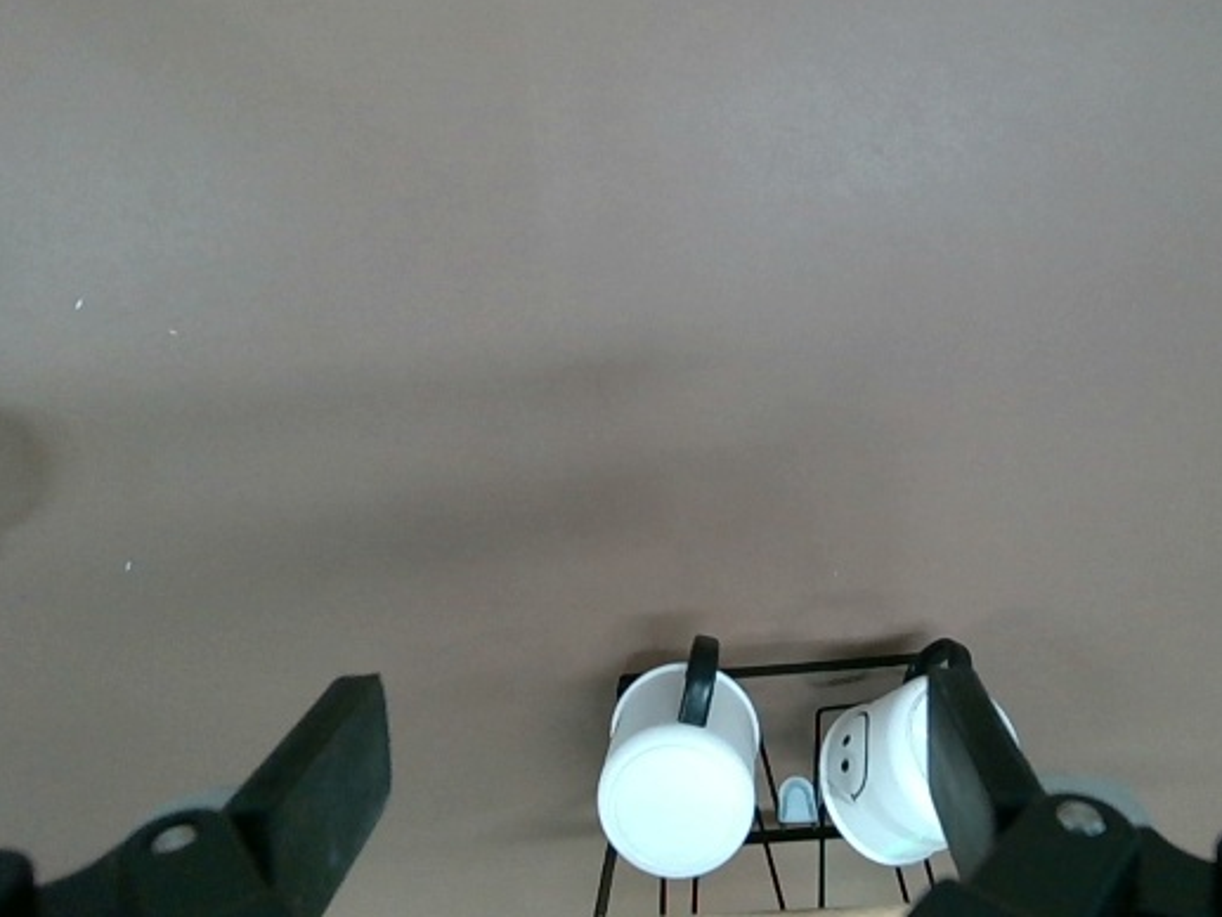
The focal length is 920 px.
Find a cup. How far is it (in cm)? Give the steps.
Pixel: (684, 729)
Endpoints: (607, 754), (756, 760)
Apparent span = sqrt((756 - 607)^2 + (760 - 754)^2) = 149 px
Physical span ≈ 8.2 cm
Depth = focal length * physical span / apparent span = 920 * 8.2 / 149 = 50.6 cm
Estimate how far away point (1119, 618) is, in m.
0.62
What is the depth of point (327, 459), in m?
0.61
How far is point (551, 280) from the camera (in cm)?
59.9
